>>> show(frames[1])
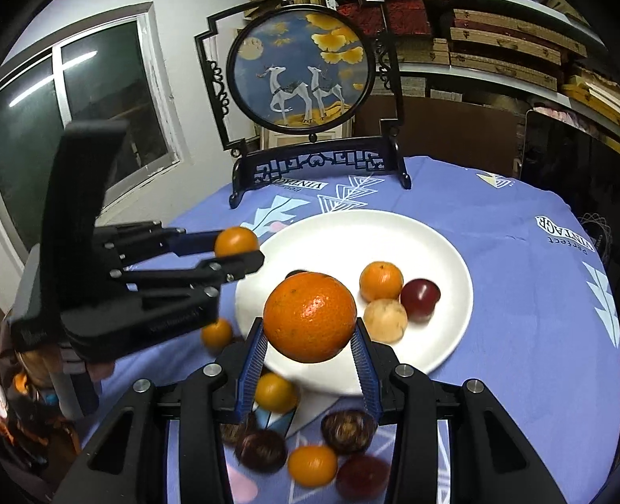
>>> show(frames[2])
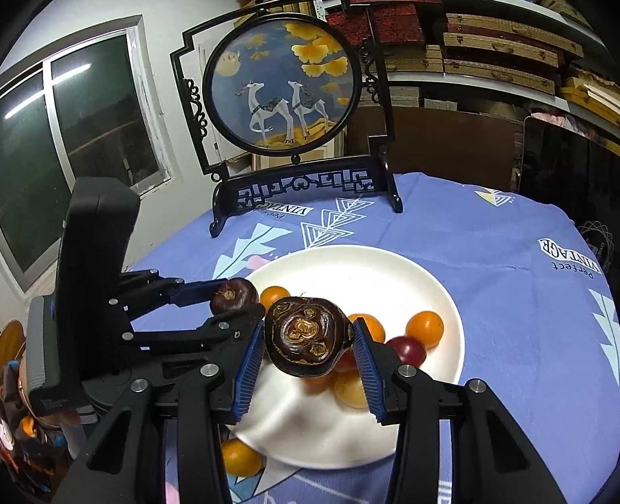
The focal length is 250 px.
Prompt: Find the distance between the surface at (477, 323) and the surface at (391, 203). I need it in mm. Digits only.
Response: 309

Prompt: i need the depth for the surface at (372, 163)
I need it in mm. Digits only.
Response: 466

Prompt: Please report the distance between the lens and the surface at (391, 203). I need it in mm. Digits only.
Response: 469

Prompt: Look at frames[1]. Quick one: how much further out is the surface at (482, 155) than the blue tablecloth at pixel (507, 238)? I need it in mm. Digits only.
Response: 555

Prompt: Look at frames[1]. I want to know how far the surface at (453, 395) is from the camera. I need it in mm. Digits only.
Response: 61

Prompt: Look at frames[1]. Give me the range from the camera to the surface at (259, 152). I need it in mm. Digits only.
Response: 515

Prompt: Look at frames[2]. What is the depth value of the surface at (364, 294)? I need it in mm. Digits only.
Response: 278

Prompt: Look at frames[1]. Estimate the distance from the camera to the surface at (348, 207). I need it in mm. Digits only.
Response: 426

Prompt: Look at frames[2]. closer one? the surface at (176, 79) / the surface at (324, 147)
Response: surface at (176, 79)

